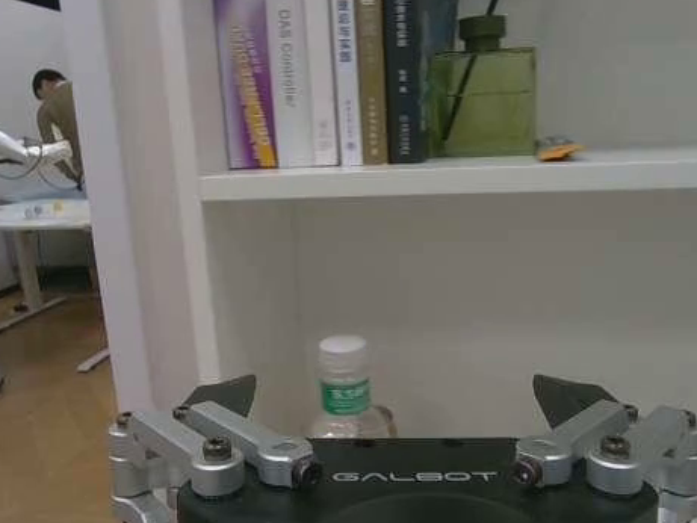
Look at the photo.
what depth is the point at (650, 123) at
1) 104.7 cm
2) 59.5 cm
=> 2
Checking: how far is the point at (274, 248) from my camera right now?
1) 15.0 cm
2) 62.1 cm
3) 30.5 cm
=> 2
Tell me the distance from the camera to the point at (585, 71).
1) 35.0 cm
2) 59.5 cm
=> 2
Tell me how far into the scene the point at (200, 328) sits, measured from the camera.
1) 29.9 cm
2) 18.9 cm
3) 47.2 cm
=> 3
is the camera less than 400 cm away from the point at (6, 390)
1) Yes
2) No
=> 1
Depth of the point at (269, 357) from the viewer?
1) 96.8 cm
2) 59.8 cm
=> 2
From where this photo was taken, how far away is the point at (79, 387)?
1) 272.3 cm
2) 159.8 cm
=> 1
What is the direct line distance between the point at (585, 71) and the point at (6, 390)?
1) 81.3 cm
2) 153.4 cm
3) 289.4 cm
4) 545.9 cm
=> 3
